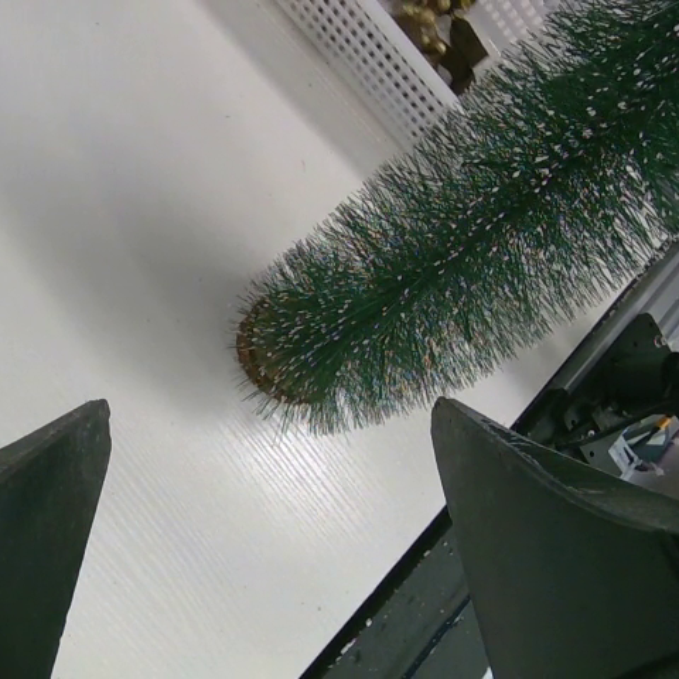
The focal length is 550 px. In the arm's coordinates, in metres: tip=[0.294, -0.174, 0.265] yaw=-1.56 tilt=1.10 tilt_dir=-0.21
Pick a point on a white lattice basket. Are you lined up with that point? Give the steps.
White lattice basket: pixel (358, 36)
Spot straight below the gripper: (125, 428)
Error right in the image ≈ 0.155 m
Error up in the image ≈ 0.303 m
Image right, in the arm's axes = (cos(yaw), sin(yaw)) = (cos(-1.56), sin(-1.56)) = (0.011, -1.000)
Image up, in the arm's axes = (-sin(yaw), cos(yaw)) = (1.000, 0.011)
Move = error right × image right + error up × image up = 0.155 × (0.011, -1.000) + 0.303 × (1.000, 0.011) = (0.305, -0.152) m
Target = tip + move = (0.294, -0.174) + (0.305, -0.152) = (0.599, -0.326) m
Distance to move = √(0.305² + (-0.152)²) = 0.341 m
Lined up (within 0.02 m)? 0.341 ≥ 0.02, so no
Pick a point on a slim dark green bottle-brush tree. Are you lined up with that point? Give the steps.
Slim dark green bottle-brush tree: pixel (546, 190)
Spot straight below the gripper: (125, 428)
Error right in the image ≈ 0.116 m
Error up in the image ≈ 0.086 m
Image right, in the arm's axes = (cos(yaw), sin(yaw)) = (cos(-1.56), sin(-1.56)) = (0.011, -1.000)
Image up, in the arm's axes = (-sin(yaw), cos(yaw)) = (1.000, 0.011)
Move = error right × image right + error up × image up = 0.116 × (0.011, -1.000) + 0.086 × (1.000, 0.011) = (0.087, -0.115) m
Target = tip + move = (0.294, -0.174) + (0.087, -0.115) = (0.381, -0.289) m
Distance to move = √(0.087² + (-0.115)²) = 0.144 m
Lined up (within 0.02 m)? 0.144 ≥ 0.02, so no
